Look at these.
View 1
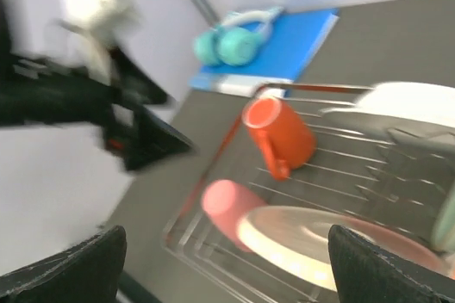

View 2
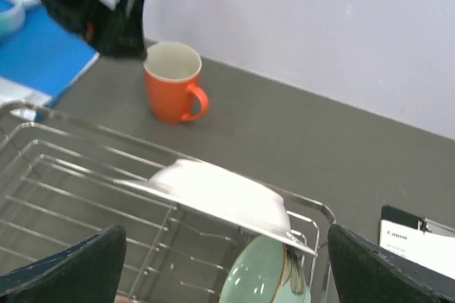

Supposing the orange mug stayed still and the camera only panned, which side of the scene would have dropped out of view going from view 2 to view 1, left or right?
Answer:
right
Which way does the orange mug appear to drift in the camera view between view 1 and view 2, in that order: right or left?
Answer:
left
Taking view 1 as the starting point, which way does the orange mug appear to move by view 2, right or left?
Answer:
left
